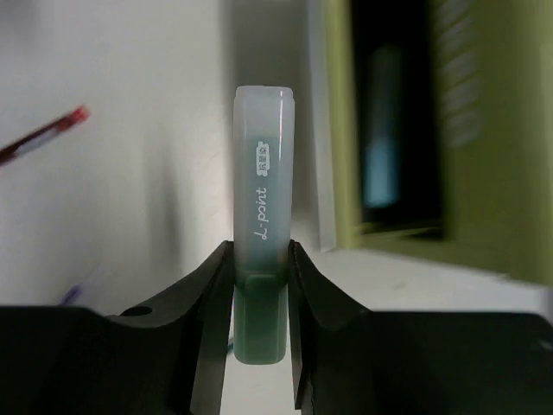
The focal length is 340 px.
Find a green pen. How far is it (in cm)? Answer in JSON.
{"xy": [263, 108], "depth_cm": 13.7}
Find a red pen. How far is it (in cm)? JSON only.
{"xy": [45, 134], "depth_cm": 26.2}
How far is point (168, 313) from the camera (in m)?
0.073
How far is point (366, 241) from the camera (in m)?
0.299
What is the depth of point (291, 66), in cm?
32.7
